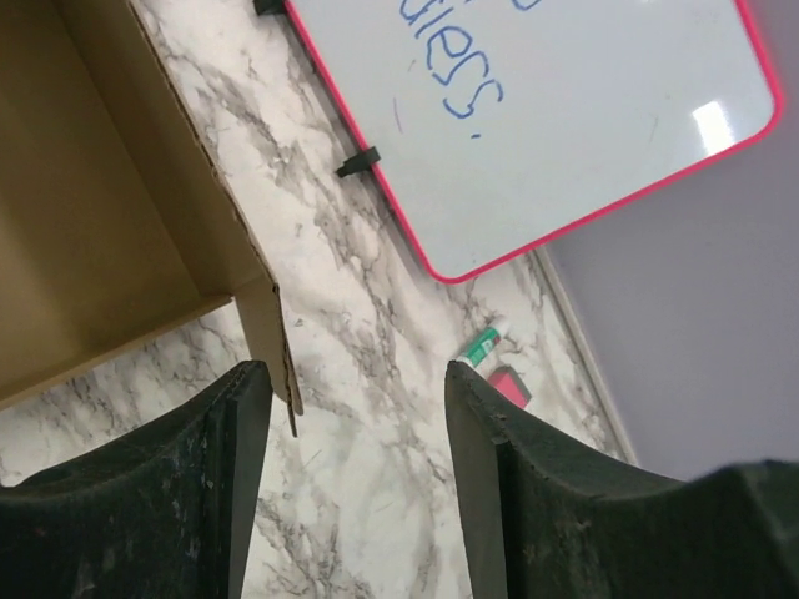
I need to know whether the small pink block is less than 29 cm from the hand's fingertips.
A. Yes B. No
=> B.
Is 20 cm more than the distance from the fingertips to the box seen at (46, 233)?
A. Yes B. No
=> B.
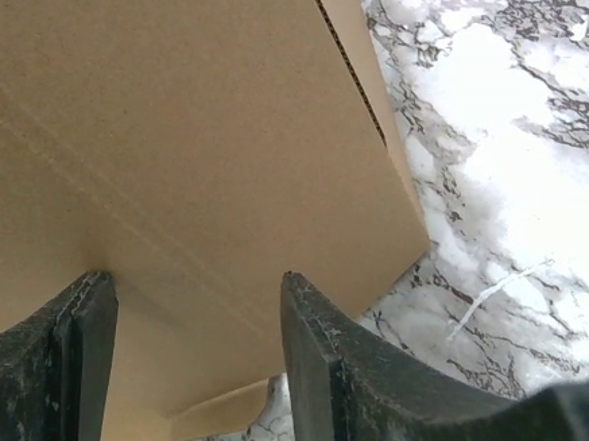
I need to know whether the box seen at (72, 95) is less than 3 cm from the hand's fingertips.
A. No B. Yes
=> A.
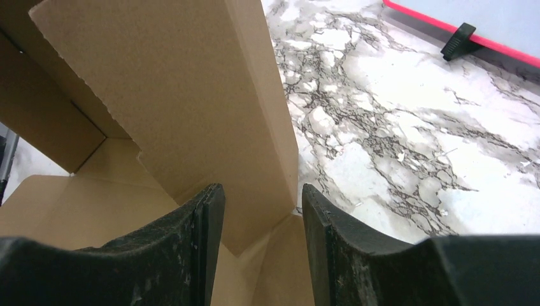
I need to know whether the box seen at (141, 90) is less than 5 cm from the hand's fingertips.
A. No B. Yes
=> A.
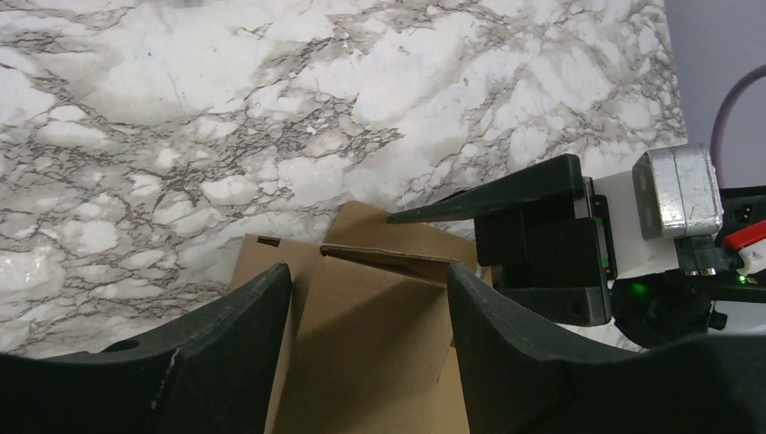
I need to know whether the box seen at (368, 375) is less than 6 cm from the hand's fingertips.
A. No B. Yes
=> B.
